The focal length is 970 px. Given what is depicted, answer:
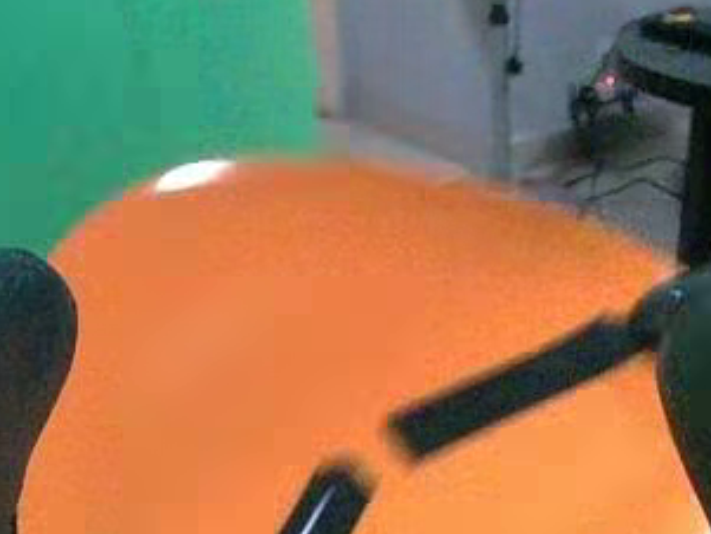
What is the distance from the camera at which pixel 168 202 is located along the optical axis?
0.991 feet

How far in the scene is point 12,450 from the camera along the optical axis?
0.084 m

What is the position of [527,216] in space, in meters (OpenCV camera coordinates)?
(0.051, -0.015, 0.294)

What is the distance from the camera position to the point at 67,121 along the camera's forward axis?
0.399 metres

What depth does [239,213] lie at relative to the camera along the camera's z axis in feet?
1.012

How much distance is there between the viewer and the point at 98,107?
1.325 ft

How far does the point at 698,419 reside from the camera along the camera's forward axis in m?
0.097

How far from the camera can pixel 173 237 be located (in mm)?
301

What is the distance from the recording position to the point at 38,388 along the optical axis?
0.091 metres

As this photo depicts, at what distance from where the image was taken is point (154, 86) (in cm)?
41.4
